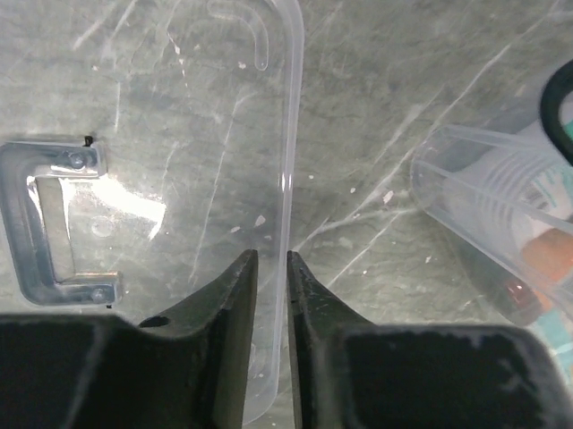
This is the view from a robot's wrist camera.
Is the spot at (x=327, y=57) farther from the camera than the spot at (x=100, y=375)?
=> yes
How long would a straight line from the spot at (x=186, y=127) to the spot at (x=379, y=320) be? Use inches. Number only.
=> 6.1
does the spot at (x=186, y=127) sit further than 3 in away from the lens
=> yes
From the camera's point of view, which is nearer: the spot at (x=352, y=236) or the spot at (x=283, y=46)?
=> spot at (x=283, y=46)
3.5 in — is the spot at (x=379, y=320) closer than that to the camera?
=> no
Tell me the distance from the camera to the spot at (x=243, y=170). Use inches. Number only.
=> 6.5
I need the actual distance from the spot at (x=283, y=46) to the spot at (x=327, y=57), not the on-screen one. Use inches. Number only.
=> 0.8
